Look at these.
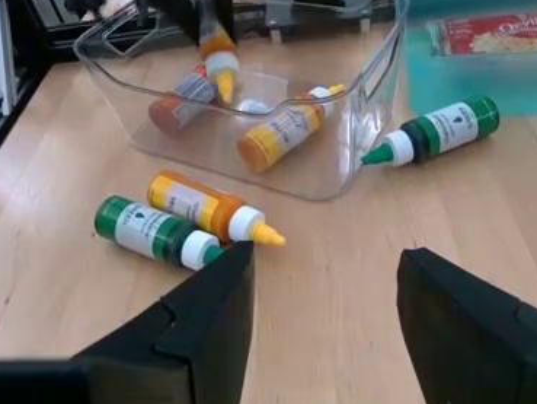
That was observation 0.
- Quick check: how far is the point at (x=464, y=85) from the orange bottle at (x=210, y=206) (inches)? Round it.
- It comes to 9 inches.
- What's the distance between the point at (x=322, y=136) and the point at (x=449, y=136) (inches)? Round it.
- It comes to 4 inches.
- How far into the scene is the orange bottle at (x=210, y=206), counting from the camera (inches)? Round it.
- Its depth is about 14 inches.
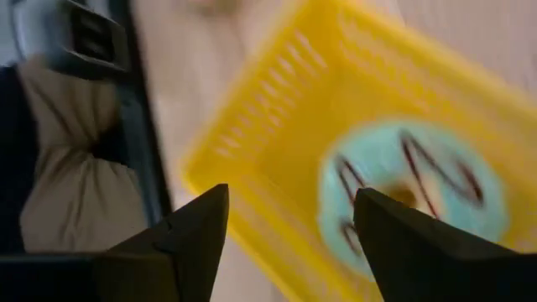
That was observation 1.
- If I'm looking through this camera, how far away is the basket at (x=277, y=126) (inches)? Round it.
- The basket at (x=277, y=126) sits about 7 inches away.
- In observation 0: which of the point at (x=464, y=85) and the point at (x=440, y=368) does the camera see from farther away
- The point at (x=464, y=85), I'd say.
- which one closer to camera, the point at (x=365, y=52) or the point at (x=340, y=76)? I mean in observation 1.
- Pretty sure it's the point at (x=365, y=52).
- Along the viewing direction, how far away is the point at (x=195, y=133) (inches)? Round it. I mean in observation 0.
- 15 inches from the camera.
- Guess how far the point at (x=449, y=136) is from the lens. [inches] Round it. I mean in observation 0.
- 15 inches, roughly.
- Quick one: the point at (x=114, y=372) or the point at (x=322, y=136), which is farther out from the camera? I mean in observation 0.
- The farther one is the point at (x=322, y=136).
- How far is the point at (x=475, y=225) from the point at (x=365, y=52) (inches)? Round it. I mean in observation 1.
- Roughly 4 inches in a straight line.
